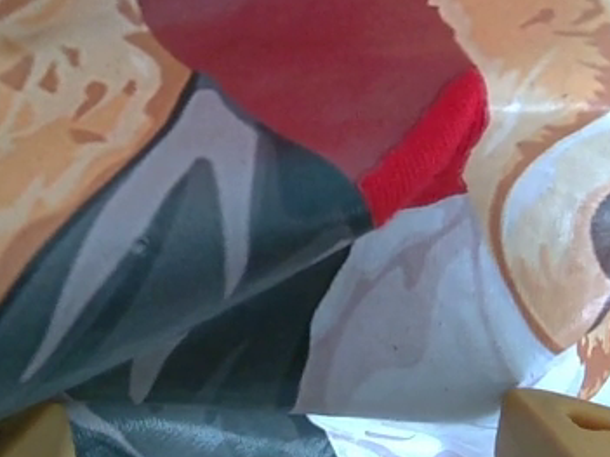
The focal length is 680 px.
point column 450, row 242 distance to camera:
8.2 centimetres
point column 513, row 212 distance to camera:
8.1 centimetres
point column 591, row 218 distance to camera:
8.2 centimetres
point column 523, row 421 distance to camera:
8.7 centimetres
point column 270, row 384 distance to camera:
8.9 centimetres
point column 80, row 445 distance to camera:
9.3 centimetres
